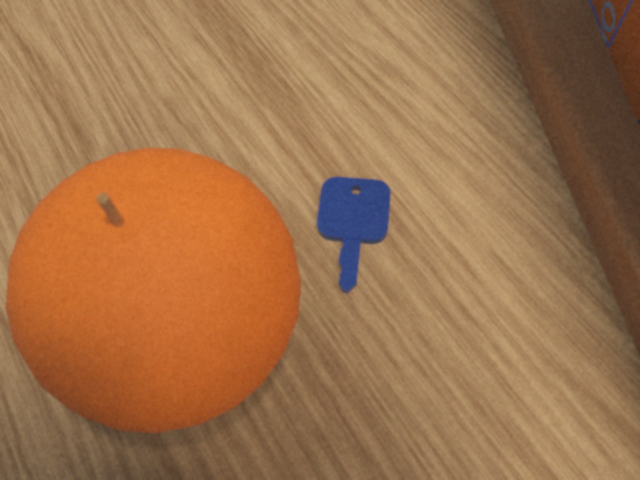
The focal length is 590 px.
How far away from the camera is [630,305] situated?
0.604ft

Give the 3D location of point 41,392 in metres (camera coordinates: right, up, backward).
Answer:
(-0.088, -0.048, -0.185)

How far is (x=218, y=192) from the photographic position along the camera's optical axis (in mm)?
141

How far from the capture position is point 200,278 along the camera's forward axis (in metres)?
0.130

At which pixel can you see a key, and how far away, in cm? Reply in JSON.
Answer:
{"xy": [353, 220], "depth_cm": 20.7}

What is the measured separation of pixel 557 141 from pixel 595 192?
3.0 centimetres

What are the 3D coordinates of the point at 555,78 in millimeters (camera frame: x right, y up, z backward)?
(87, 60, -217)

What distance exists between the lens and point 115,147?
0.758ft

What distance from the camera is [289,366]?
0.186 m

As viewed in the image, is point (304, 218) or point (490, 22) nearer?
point (304, 218)

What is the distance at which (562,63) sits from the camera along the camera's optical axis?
0.722 ft

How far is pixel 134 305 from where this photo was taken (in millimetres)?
126

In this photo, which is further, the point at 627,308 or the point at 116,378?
the point at 627,308

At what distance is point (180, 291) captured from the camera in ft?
0.419

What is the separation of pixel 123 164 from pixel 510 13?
0.177 metres

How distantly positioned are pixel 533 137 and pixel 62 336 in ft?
0.589

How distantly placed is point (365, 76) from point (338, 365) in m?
0.123
